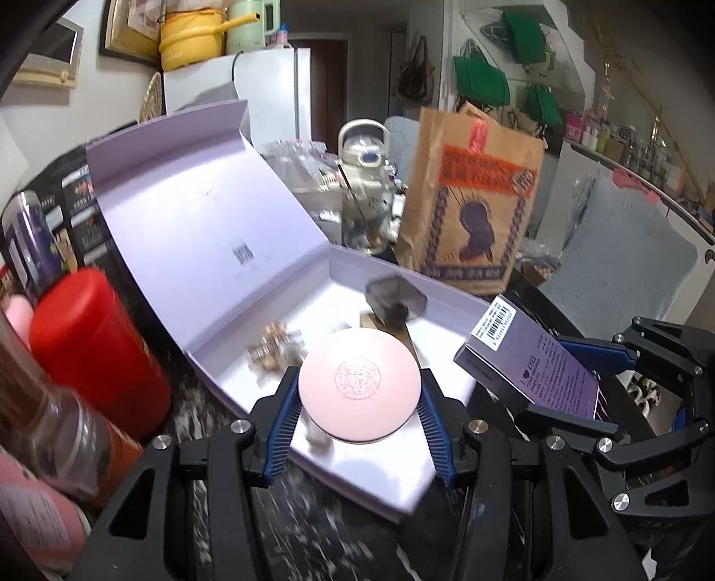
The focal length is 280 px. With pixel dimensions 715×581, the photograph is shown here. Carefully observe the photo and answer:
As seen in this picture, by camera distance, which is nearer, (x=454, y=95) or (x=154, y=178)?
(x=154, y=178)

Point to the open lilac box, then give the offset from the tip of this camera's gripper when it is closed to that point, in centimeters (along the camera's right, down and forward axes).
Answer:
(379,483), offset (1.9, 11.2, 5.7)

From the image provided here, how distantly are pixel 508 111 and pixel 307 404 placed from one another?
2556 mm

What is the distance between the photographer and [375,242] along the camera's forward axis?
0.441 meters

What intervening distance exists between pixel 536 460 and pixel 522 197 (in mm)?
319

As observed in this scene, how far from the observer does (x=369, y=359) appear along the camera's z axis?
110 mm

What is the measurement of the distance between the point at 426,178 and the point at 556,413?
263 mm

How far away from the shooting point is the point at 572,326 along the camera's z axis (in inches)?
12.81

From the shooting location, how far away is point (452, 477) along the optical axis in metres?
0.063

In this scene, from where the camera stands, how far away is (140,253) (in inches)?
7.95

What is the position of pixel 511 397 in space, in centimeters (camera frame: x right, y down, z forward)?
(7.2, 4.4, 10.8)

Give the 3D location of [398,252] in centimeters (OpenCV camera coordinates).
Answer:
(6.2, -7.4, 40.0)

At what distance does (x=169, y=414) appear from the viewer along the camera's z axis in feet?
0.712

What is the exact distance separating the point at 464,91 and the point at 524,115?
802 mm

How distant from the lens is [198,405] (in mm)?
231

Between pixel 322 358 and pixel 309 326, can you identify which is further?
pixel 309 326

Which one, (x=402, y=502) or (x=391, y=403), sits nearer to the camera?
(x=391, y=403)

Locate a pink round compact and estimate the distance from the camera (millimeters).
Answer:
[360,385], 104 millimeters

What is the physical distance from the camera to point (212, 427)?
216mm
